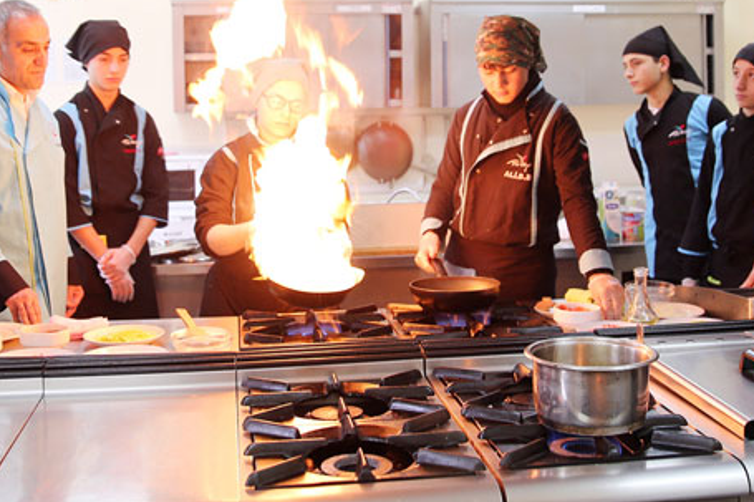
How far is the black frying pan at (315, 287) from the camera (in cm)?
221.3
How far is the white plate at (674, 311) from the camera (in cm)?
240.4
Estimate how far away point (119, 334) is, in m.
2.174
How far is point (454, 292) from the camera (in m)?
2.189
